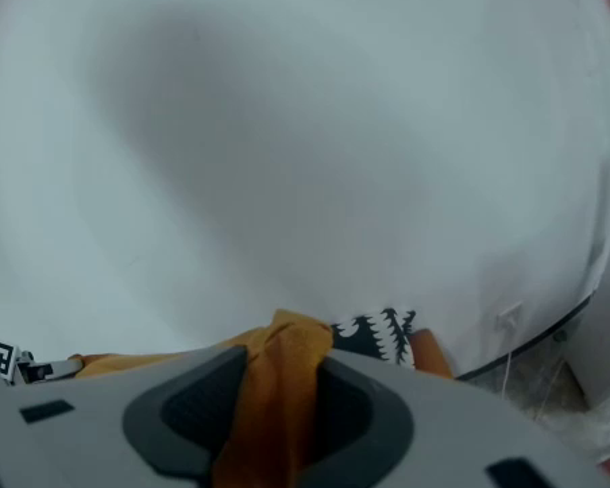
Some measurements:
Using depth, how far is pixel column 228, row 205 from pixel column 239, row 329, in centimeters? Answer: The distance is about 33.2 cm.
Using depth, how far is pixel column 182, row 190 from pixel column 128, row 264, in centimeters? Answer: The distance is about 28.8 cm.
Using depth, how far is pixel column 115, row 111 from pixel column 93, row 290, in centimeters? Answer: The distance is about 59.1 cm.
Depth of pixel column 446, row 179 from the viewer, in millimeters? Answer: Depth: 306 mm.
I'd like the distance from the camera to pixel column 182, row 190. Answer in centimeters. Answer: Its depth is about 31.9 cm.
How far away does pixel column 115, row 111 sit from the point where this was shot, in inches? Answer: Looks like 9.4 in.
